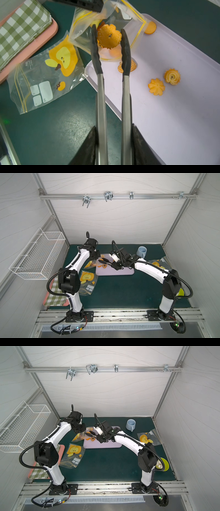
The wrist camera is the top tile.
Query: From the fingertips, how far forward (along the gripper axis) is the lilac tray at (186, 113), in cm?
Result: 11.4 centimeters
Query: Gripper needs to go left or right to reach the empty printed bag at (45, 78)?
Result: Left
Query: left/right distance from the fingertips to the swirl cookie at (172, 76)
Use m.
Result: Right 0.159 meters
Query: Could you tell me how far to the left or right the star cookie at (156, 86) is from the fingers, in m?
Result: Right 0.113 meters
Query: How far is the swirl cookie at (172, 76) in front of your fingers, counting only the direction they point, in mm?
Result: 173 millimeters
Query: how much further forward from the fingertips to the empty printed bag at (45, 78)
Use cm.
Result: 21.2 centimeters
